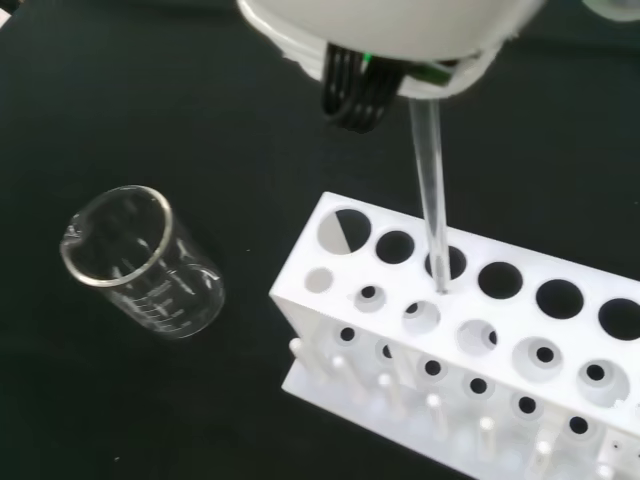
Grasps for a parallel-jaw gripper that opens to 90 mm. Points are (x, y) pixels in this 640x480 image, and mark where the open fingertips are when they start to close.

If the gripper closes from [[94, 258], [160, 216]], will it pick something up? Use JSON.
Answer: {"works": false, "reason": "too_narrow"}

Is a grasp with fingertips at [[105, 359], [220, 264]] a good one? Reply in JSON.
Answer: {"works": false, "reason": "slips"}

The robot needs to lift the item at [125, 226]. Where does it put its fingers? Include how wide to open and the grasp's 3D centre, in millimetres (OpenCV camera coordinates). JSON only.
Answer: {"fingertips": [[83, 304], [192, 207]], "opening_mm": 90, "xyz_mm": [-117, 9, 392]}

